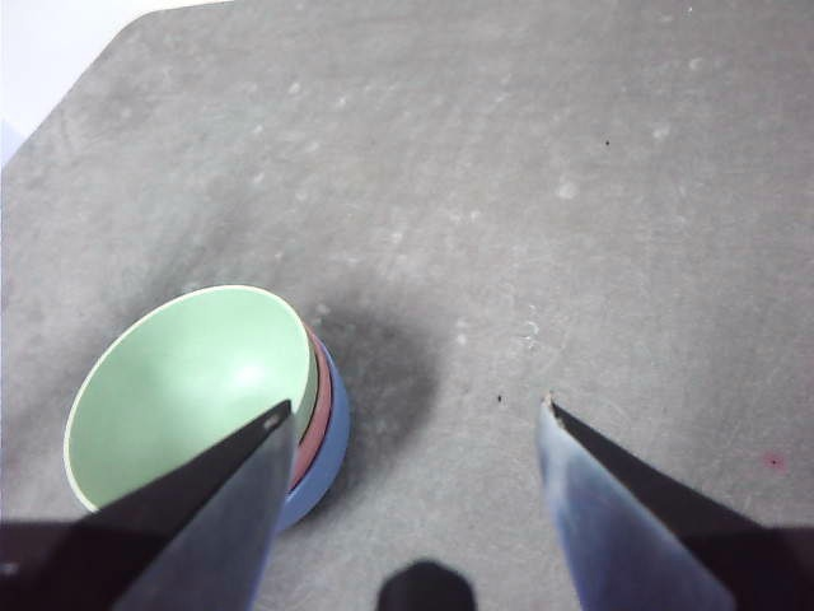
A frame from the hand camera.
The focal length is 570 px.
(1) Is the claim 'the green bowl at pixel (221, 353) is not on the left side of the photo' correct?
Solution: No.
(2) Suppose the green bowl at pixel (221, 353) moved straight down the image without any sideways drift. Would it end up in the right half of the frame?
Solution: No.
